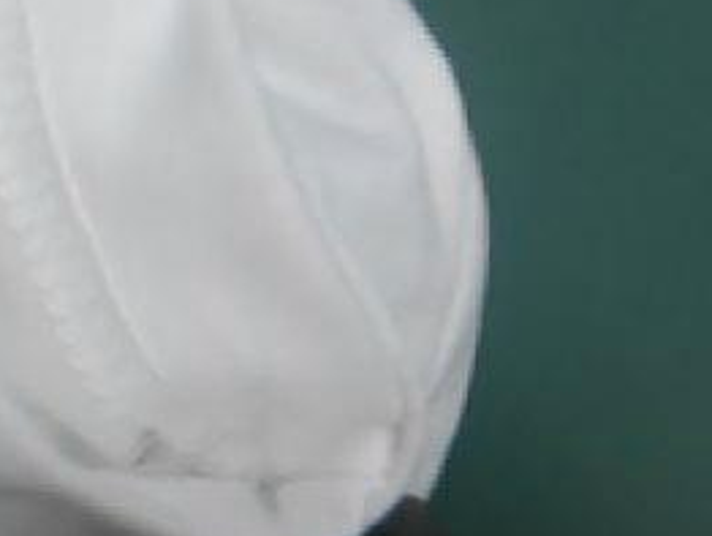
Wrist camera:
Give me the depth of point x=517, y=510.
5.2 inches
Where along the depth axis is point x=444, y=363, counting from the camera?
5.1 inches
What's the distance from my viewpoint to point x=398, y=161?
5.2 inches
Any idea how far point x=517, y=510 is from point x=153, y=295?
1.6 inches
